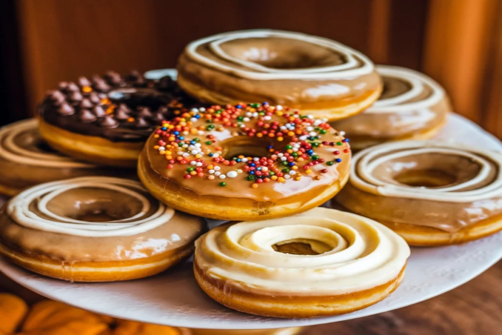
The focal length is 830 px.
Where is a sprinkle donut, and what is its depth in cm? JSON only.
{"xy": [245, 161], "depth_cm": 36.6}
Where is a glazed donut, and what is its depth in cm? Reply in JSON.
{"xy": [300, 275], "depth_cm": 31.7}
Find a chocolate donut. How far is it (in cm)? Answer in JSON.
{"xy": [108, 115], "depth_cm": 41.1}
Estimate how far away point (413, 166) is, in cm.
41.1
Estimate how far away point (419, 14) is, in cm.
55.6
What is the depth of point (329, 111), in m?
0.405
